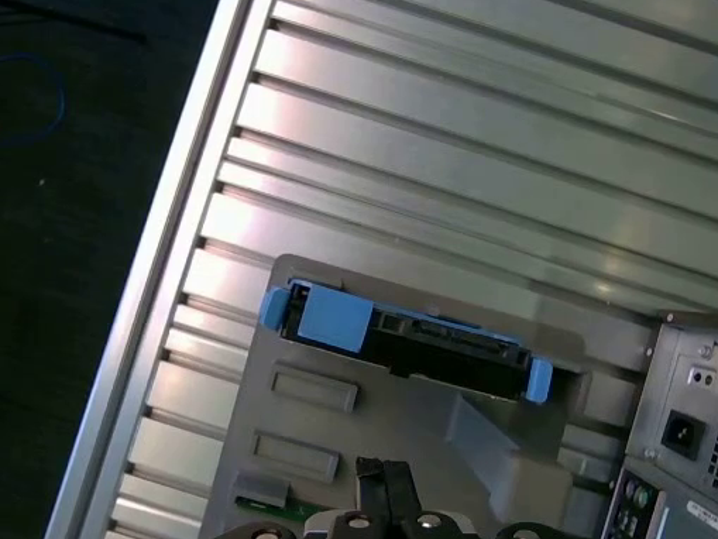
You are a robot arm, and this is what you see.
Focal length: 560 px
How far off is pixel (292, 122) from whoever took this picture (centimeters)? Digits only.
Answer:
38.1
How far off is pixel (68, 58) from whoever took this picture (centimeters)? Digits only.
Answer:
120.7
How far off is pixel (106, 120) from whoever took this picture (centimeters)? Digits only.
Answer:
120.4
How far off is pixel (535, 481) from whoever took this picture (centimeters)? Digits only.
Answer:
23.7
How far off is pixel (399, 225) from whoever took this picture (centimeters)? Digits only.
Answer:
38.3
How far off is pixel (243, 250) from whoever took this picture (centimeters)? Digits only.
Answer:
37.9
